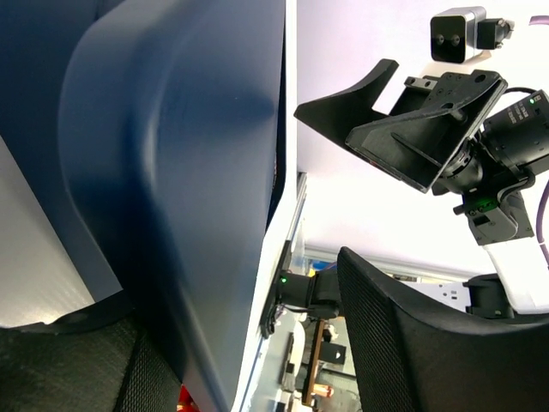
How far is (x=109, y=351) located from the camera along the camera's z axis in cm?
6.3

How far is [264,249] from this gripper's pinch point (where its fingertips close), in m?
0.39

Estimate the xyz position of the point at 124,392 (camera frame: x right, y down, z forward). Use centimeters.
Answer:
(-3.2, 3.9, 7.1)

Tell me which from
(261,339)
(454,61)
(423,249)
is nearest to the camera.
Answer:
(454,61)

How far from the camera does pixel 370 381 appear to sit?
0.10 meters

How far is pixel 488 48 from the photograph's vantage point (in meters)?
0.29

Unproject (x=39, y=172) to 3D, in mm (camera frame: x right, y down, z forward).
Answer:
(-93, -14, 131)

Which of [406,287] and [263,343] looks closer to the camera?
[406,287]

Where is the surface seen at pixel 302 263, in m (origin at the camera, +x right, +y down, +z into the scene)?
(0.083, 0.173, 1.044)

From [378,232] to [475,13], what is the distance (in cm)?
71.5

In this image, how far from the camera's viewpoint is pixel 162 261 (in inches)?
2.72

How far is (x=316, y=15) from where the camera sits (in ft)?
1.98

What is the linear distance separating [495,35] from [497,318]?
0.42m

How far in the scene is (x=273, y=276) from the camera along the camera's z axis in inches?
25.35

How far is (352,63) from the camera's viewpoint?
650 millimetres

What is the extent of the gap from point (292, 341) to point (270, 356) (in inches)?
13.01

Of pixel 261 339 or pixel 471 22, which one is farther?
pixel 261 339

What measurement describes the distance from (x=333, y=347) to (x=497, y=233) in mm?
2678

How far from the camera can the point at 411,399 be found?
0.240ft

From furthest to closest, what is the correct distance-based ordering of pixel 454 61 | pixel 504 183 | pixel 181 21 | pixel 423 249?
pixel 423 249 → pixel 504 183 → pixel 454 61 → pixel 181 21

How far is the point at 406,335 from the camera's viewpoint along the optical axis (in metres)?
0.07

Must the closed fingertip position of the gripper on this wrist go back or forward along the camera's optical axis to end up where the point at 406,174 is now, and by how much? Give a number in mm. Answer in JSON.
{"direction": "forward", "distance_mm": 113}

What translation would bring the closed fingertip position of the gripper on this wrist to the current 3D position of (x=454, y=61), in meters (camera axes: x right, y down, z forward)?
(0.170, -0.154, 0.161)

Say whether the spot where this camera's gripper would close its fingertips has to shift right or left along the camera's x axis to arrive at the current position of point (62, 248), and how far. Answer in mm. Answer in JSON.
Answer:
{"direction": "left", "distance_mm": 93}

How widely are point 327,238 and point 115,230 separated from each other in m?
0.98

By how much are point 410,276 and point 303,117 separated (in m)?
0.80

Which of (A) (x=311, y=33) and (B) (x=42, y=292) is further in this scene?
(A) (x=311, y=33)
